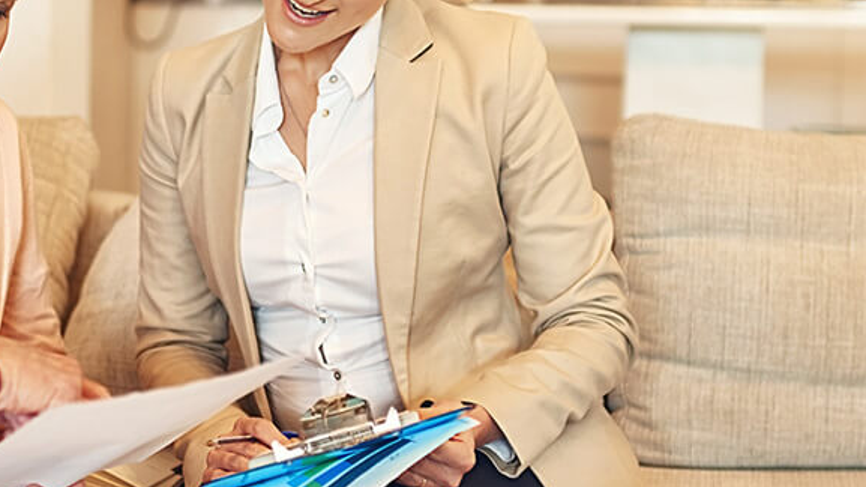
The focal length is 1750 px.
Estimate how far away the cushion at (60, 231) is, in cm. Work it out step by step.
Opposite edges: (34, 116), (66, 322)
Physical size ≈ 31.1 cm
Size in pixels = √((66 − 34)² + (322 − 116)²) = 208 px
Depth = focal length × physical size / size in pixels = 1750 × 31.1 / 208 = 261.7 cm
